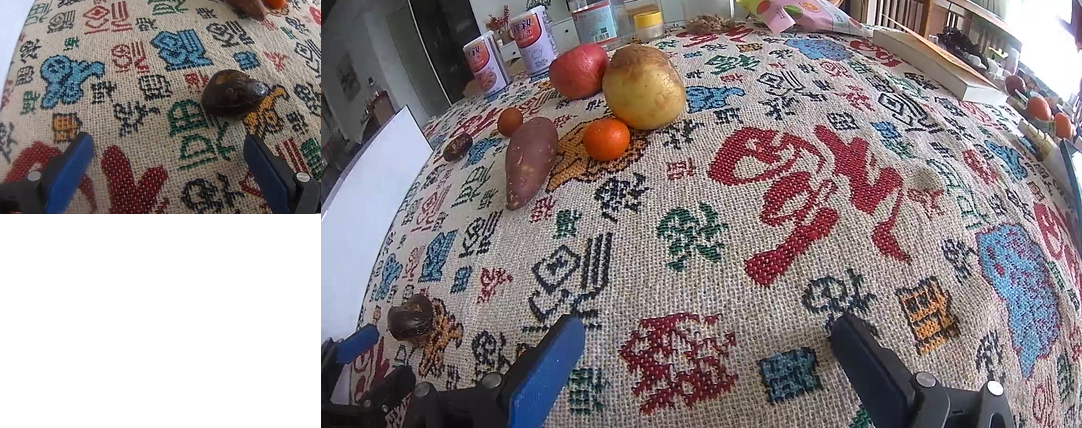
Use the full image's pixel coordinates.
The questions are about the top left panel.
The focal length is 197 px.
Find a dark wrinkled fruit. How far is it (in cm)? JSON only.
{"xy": [233, 97], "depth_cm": 11.3}
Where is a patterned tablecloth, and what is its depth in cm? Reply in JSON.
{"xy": [138, 48], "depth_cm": 16.9}
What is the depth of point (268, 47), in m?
0.177
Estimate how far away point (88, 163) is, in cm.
10.0
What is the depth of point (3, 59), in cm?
13.9
